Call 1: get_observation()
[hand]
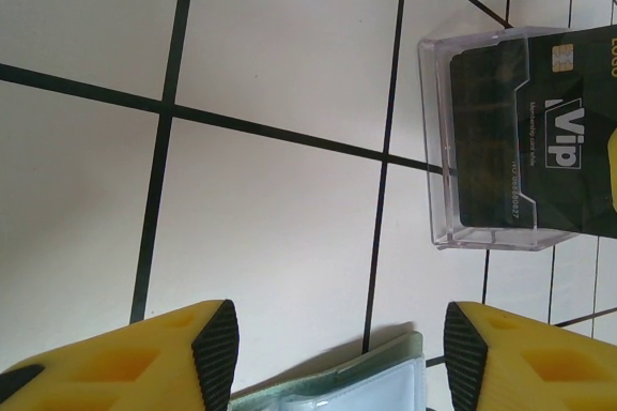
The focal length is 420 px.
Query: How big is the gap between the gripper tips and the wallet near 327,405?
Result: approx. 0.083 m
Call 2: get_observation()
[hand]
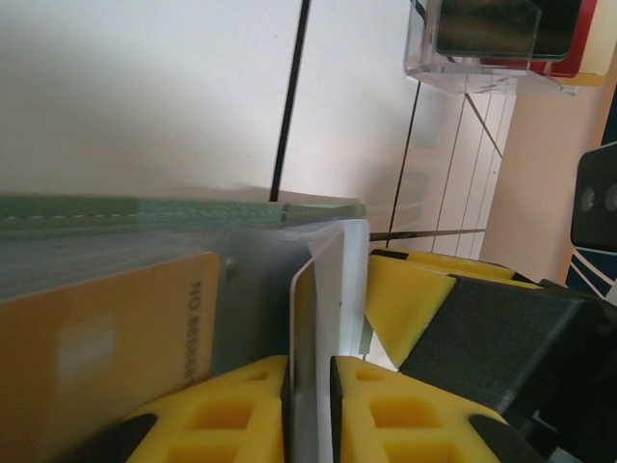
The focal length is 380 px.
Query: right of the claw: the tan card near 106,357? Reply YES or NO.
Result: NO
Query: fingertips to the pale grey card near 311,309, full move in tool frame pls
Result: 0.000 m left, 0.010 m up, 0.013 m forward
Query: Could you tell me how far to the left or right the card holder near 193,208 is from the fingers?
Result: 0.025 m left
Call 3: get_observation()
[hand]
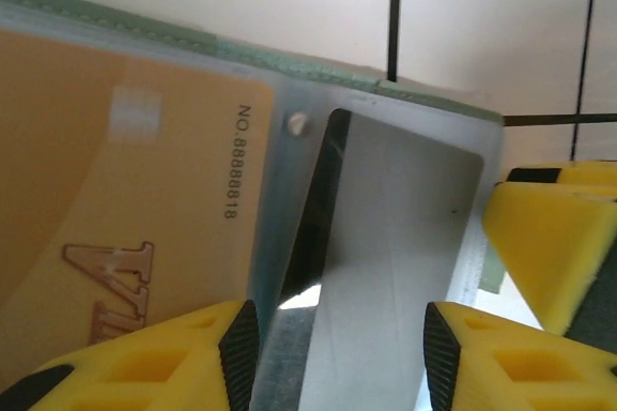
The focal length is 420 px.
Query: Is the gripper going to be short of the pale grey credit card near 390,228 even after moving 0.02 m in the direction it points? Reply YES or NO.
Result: YES
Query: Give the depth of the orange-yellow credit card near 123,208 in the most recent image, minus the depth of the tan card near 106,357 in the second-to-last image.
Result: 0.023 m
